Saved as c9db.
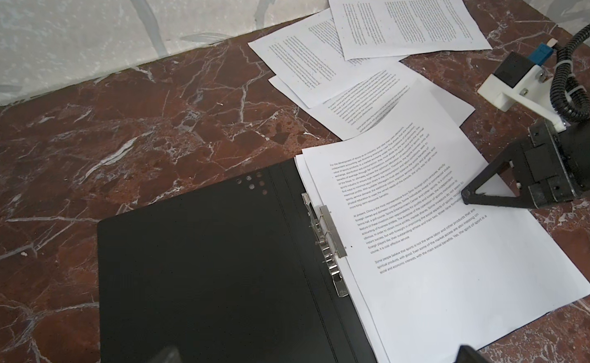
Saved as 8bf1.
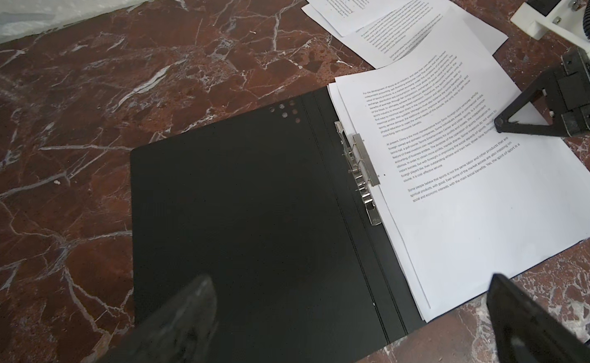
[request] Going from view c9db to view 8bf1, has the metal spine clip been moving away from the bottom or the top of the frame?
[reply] the bottom
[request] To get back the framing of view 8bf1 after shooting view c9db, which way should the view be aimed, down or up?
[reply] down
